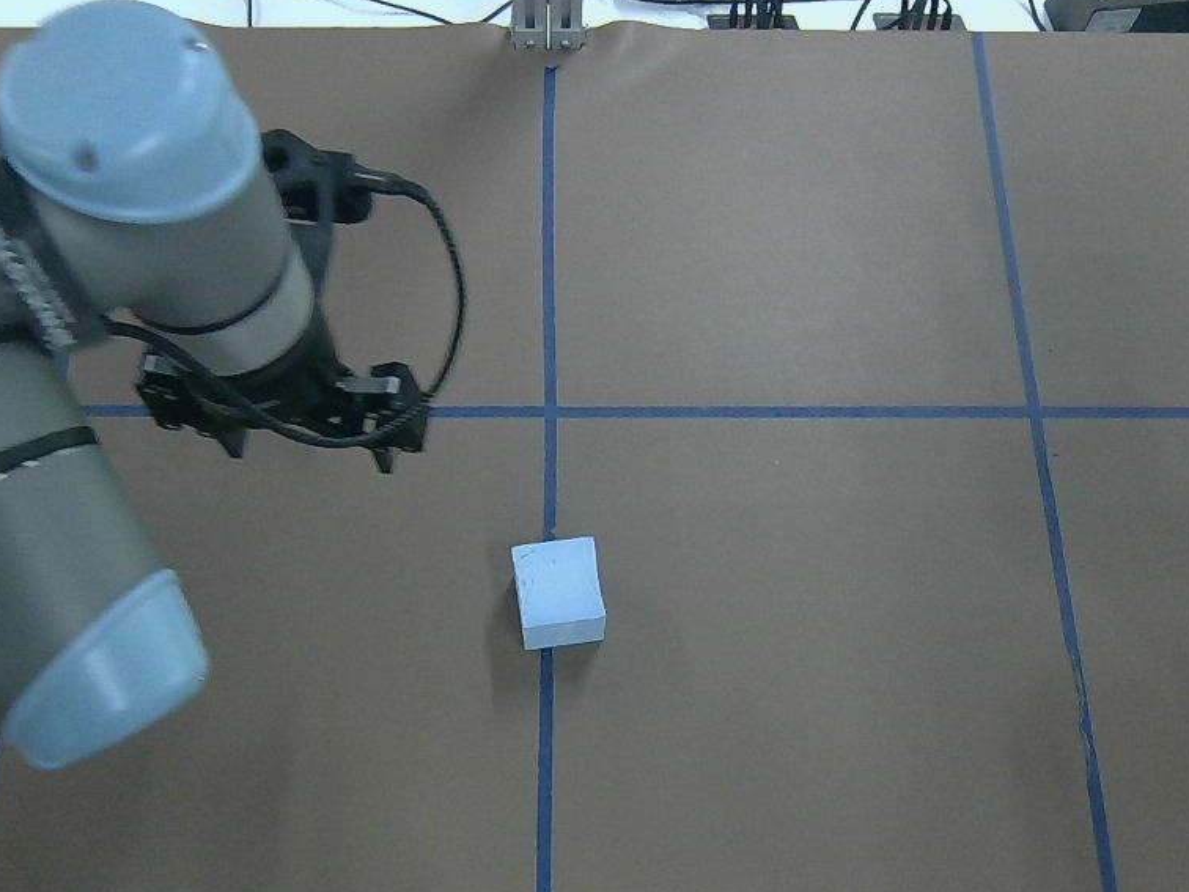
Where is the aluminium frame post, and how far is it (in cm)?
(546, 14), 98.9 cm
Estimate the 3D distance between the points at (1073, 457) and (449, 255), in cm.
54.7
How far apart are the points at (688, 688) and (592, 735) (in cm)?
8.0
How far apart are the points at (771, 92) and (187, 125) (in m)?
0.783
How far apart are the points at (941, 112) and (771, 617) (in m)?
0.523
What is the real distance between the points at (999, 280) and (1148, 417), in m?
0.168
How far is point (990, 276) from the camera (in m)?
0.951
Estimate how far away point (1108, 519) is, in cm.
86.8
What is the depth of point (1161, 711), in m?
0.818
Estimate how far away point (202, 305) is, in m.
0.435
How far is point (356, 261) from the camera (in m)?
0.946
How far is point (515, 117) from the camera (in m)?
1.008
